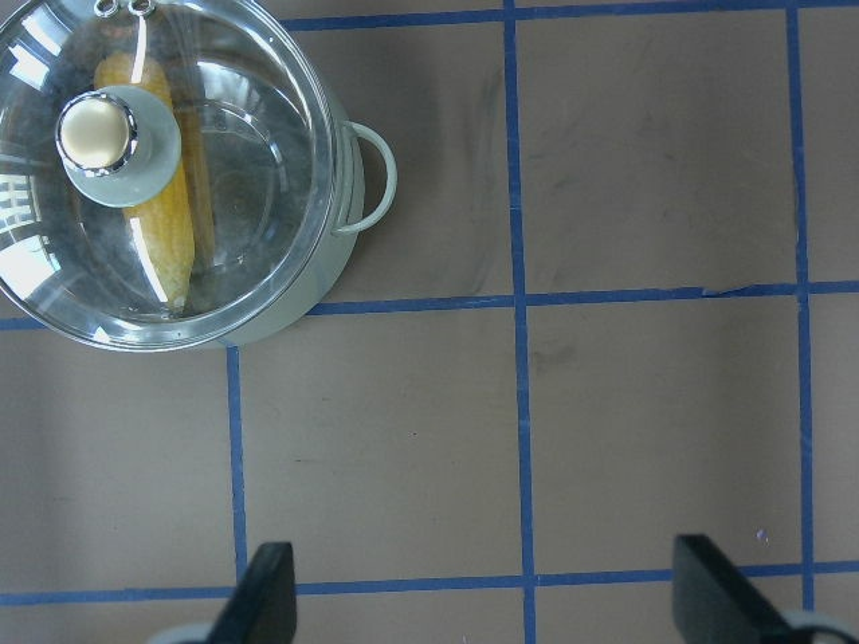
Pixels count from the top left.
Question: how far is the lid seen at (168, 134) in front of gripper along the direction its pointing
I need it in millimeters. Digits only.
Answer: 207

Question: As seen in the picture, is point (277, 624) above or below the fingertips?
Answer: below

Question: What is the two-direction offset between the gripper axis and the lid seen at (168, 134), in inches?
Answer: left 6.4, up 5.8

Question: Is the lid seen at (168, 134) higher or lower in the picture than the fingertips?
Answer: higher

